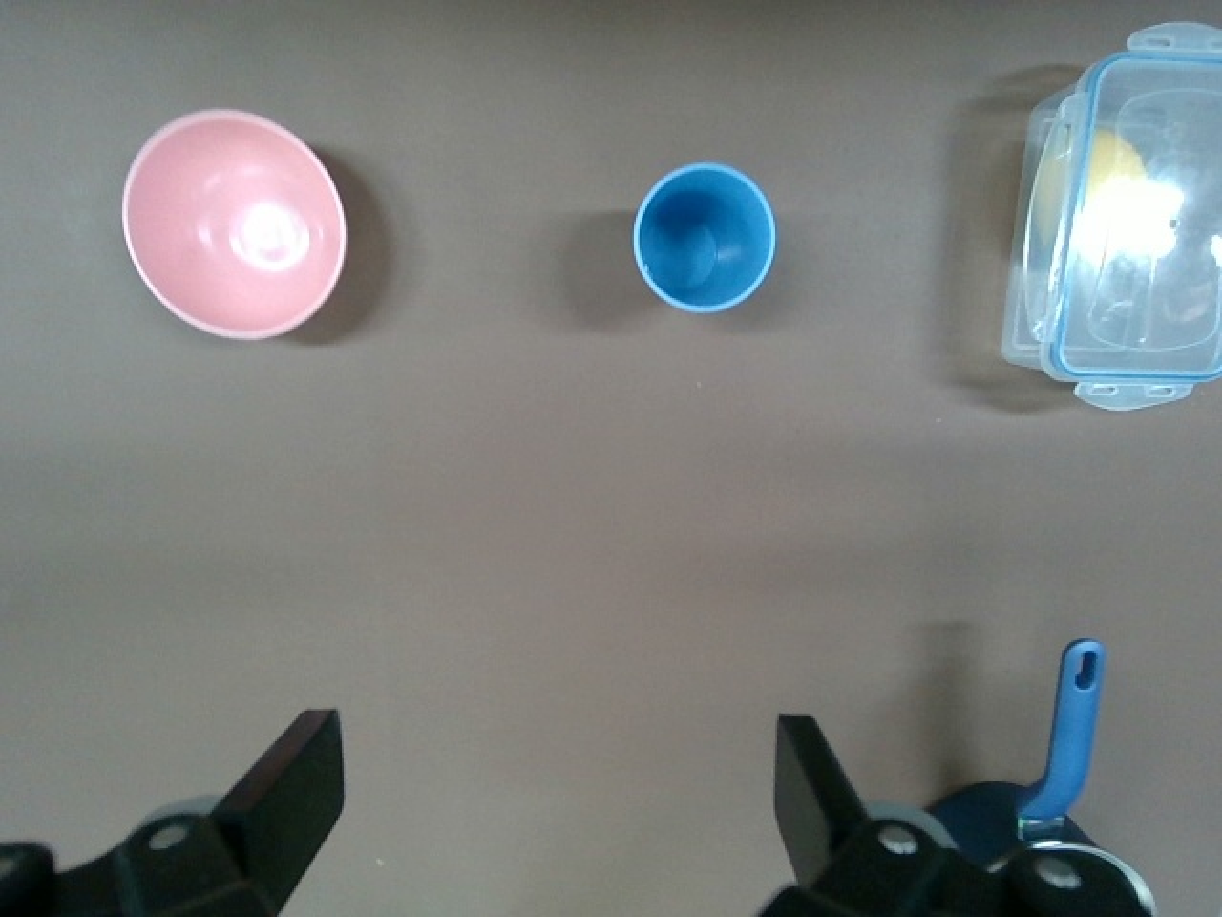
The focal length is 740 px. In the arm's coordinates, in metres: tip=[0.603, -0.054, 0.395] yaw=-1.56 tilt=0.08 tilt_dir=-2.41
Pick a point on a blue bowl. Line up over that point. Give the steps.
Blue bowl: pixel (707, 228)
Where the gripper would land: (568, 448)
Error right in the image ~ 0.102 m
Error up in the image ~ 0.159 m
Image right, in the arm's axes = (cos(yaw), sin(yaw)) = (cos(-1.56), sin(-1.56)) = (0.011, -1.000)
Image up, in the arm's axes = (-sin(yaw), cos(yaw)) = (1.000, 0.011)
Move = error right * image right + error up * image up = 0.102 * (0.011, -1.000) + 0.159 * (1.000, 0.011) = (0.160, -0.100) m
Goal = tip + move = (0.603, -0.054) + (0.160, -0.100) = (0.763, -0.154) m
Distance to move = sqrt(0.160**2 + (-0.100)**2) = 0.189 m
Lined up before the move (within 0.02 m)? 0.189 >= 0.02, so no
